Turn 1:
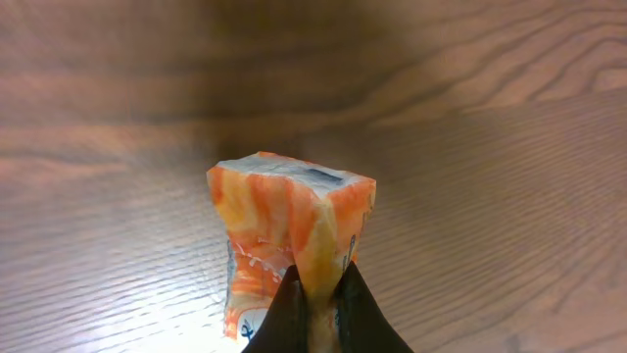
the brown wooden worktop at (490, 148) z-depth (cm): 24
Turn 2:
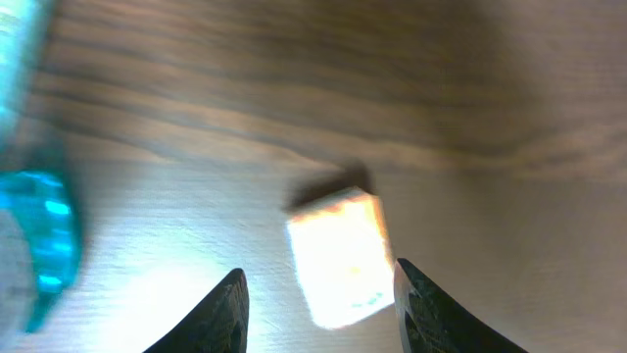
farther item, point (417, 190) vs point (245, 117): point (417, 190)
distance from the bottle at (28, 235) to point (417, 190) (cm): 23
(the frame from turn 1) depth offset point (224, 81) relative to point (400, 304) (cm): -4
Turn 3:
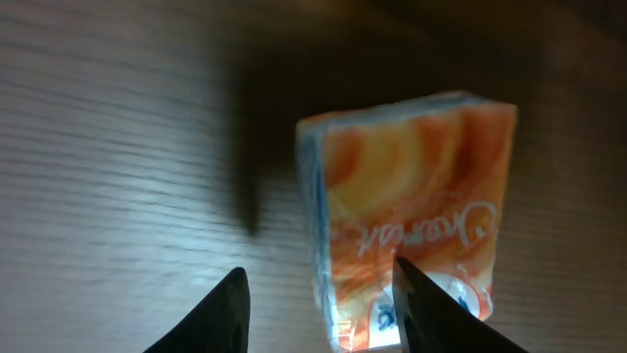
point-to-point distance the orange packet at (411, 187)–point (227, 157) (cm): 6
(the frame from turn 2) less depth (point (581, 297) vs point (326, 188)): point (326, 188)
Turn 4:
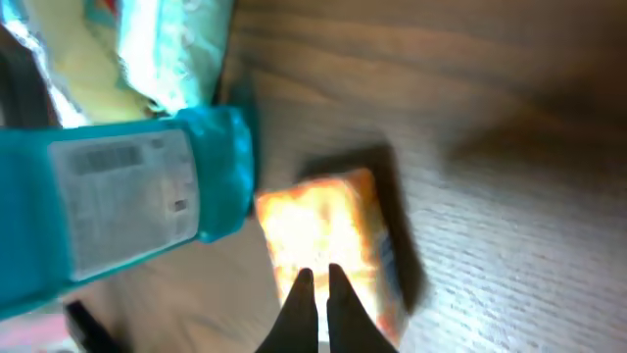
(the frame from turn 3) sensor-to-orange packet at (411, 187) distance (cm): 9
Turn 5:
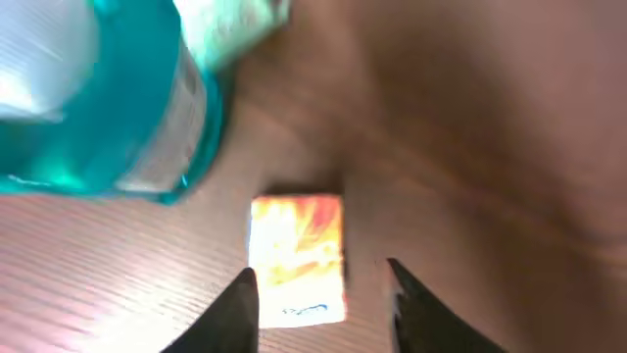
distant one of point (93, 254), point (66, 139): point (93, 254)
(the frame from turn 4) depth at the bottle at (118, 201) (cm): 13
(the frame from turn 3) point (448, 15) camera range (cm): 9
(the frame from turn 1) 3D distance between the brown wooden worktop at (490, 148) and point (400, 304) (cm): 13
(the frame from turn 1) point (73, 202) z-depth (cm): 15
